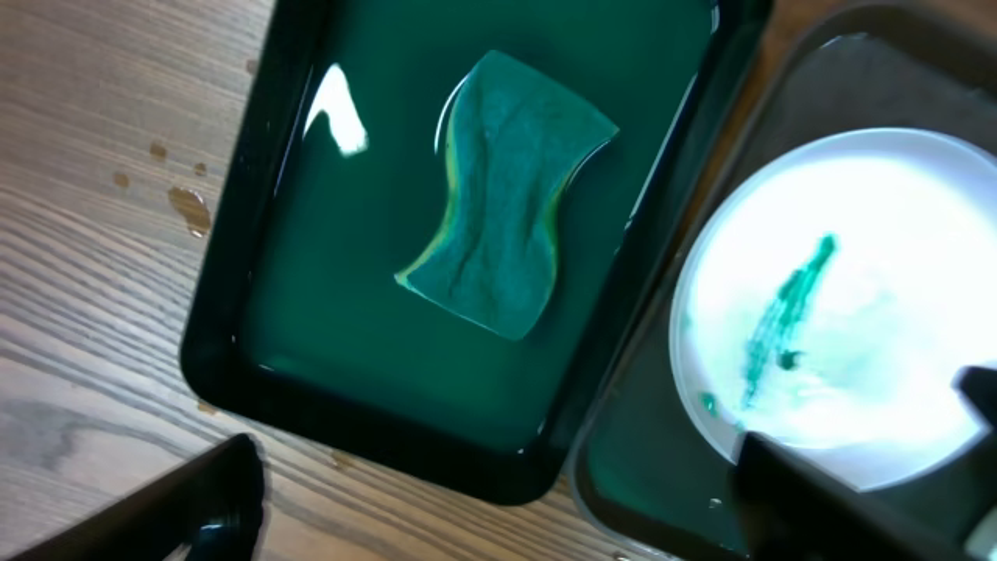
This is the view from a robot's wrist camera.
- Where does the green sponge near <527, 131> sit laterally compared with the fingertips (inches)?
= right 0.5
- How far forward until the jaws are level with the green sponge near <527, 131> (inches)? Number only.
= 6.0
